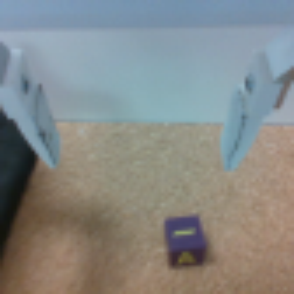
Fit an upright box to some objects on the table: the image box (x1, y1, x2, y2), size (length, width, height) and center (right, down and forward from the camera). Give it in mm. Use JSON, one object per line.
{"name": "purple cube", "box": [164, 217, 206, 266], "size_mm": [36, 35, 35], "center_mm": [35, 92, 354]}

